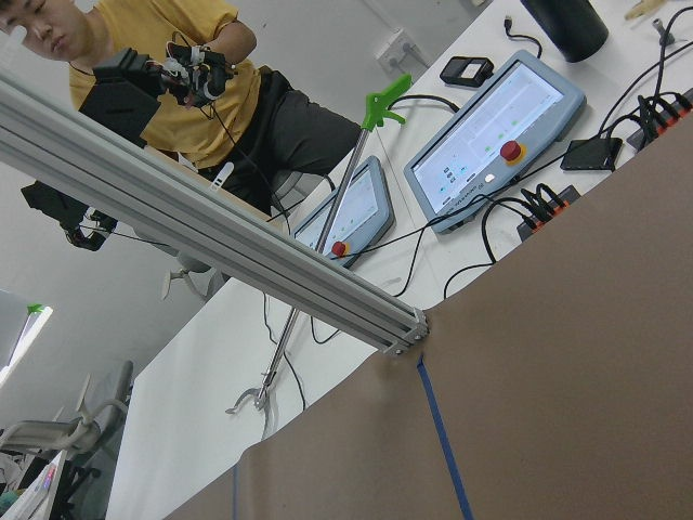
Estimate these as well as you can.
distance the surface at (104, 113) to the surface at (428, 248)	0.71 m
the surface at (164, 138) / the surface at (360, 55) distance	1.13 m
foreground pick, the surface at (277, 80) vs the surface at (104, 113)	the surface at (104, 113)
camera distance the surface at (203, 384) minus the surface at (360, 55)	-1.03 m
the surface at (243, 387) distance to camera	1.12 m
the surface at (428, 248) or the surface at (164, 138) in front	the surface at (428, 248)
